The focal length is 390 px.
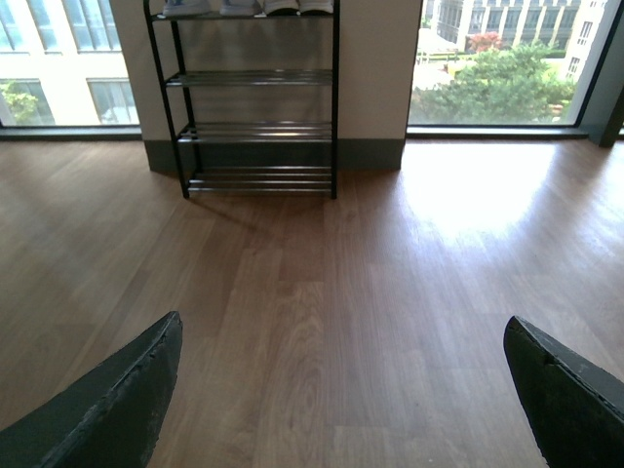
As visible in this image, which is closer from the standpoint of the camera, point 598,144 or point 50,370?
point 50,370

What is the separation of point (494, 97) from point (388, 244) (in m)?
0.981

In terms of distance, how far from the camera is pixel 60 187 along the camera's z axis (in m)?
1.327

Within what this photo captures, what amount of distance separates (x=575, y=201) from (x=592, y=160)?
37.1 cm

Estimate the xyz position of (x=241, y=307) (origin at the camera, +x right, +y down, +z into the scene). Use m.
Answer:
(-0.157, 0.152, 0.858)

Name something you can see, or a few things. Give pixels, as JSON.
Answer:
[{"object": "dark grey baseboard", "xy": [370, 154]}, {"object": "white wall", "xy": [370, 68]}]

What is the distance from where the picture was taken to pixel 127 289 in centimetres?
90.3

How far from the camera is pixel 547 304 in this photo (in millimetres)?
849

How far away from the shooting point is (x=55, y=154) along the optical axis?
5.139ft

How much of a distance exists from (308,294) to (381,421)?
0.334m

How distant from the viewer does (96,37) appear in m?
1.517

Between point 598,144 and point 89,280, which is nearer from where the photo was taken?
point 89,280

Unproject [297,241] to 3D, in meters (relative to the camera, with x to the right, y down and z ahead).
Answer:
(-0.040, 0.007, 1.067)

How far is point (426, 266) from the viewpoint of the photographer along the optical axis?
972 millimetres

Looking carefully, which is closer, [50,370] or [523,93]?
[50,370]

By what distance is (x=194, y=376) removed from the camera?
0.708 metres

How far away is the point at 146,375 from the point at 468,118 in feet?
5.925

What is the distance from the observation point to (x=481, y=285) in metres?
0.909
